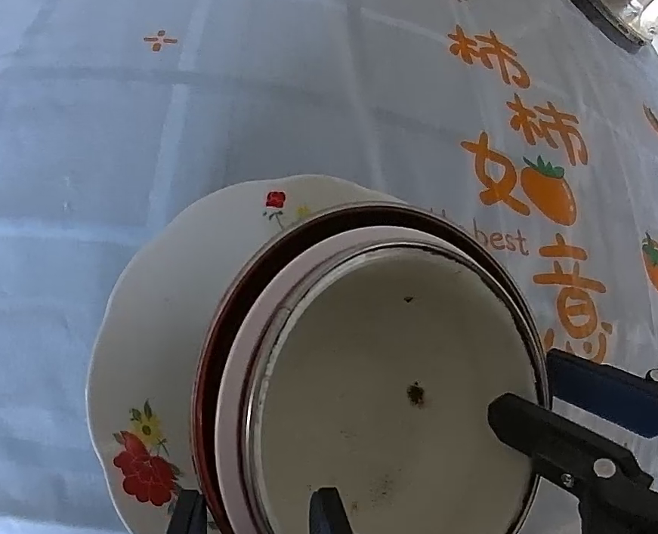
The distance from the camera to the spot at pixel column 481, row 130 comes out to 308 mm.
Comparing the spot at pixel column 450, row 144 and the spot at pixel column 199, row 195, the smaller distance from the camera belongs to the spot at pixel column 199, row 195.
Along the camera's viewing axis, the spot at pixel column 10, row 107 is 211 mm out.
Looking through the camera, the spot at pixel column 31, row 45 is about 229 mm away.
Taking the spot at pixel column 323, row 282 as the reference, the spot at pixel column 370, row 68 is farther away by 176 mm.
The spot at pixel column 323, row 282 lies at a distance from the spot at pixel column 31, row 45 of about 261 mm.
